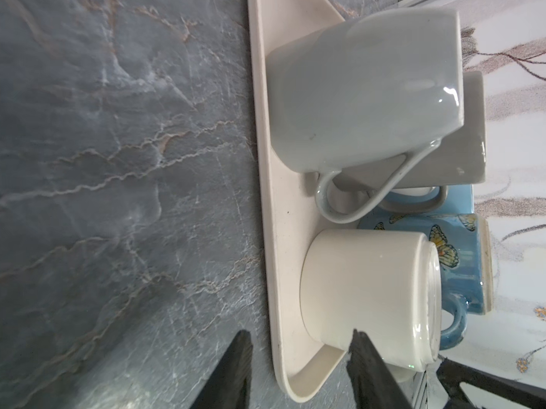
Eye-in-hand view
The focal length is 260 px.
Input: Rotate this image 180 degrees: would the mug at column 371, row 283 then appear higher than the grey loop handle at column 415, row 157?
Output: yes
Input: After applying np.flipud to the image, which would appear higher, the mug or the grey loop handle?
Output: the mug
